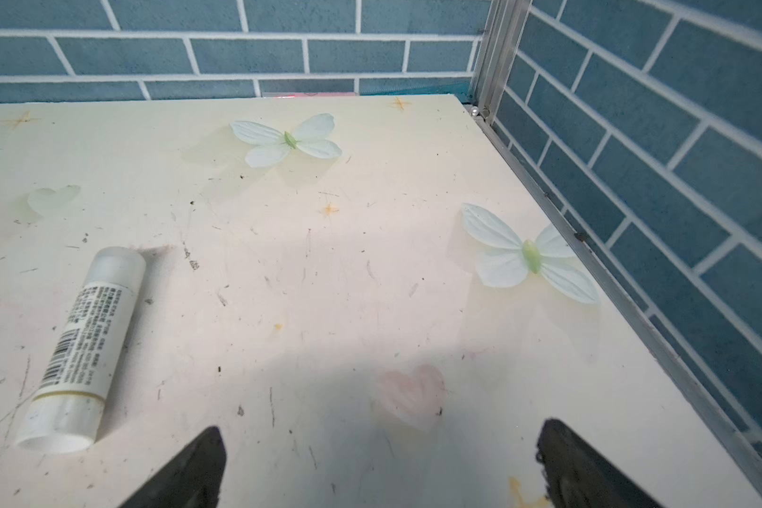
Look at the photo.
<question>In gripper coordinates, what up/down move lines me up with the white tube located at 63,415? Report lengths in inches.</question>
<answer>Down 1.1 in</answer>
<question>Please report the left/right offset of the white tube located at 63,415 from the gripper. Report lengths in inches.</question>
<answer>Left 5.2 in</answer>
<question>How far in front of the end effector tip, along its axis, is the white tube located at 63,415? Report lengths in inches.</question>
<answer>About 1.3 in</answer>
